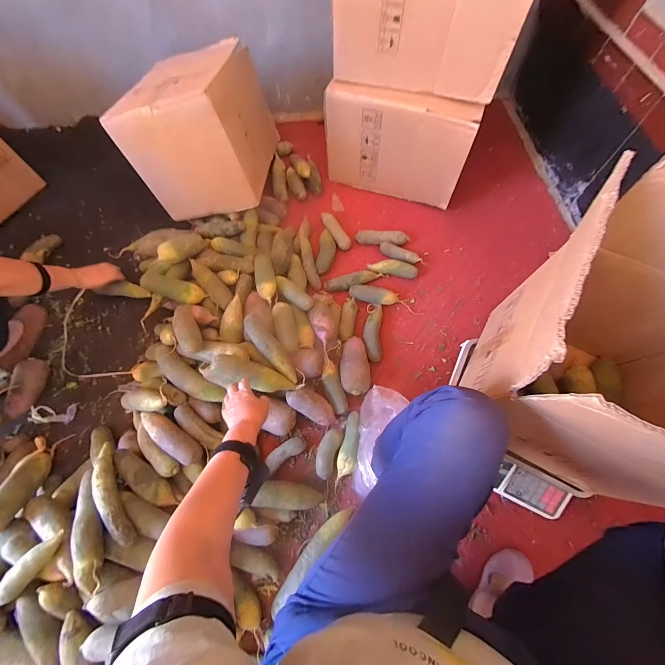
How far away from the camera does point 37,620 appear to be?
55.0 centimetres

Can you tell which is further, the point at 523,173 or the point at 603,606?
the point at 523,173

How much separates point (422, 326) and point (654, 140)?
719mm

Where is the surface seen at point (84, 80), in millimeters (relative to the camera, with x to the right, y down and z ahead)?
(-946, -962, 1149)

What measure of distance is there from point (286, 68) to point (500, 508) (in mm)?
1667

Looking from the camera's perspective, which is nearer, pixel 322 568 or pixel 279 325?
pixel 322 568

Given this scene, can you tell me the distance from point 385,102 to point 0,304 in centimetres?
125.8

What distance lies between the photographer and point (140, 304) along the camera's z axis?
39.44 inches

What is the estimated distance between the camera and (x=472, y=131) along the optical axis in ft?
2.69

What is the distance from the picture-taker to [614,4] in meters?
0.84

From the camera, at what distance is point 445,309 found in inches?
37.36

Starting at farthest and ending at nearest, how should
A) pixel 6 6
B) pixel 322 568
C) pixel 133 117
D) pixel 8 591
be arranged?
pixel 6 6, pixel 133 117, pixel 8 591, pixel 322 568

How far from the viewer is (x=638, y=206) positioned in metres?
0.43

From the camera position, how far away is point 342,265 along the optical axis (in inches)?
40.20

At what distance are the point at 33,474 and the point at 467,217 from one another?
1441 millimetres

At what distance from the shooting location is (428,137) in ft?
2.96

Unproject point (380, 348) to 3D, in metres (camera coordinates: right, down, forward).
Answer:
(0.141, 0.046, 0.884)

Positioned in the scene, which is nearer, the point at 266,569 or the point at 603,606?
the point at 603,606

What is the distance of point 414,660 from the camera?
23.5cm

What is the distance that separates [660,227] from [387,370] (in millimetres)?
596

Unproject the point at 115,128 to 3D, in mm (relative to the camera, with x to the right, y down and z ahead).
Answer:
(-548, -515, 759)

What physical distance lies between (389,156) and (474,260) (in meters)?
0.45

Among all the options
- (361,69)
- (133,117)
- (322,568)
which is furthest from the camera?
(361,69)
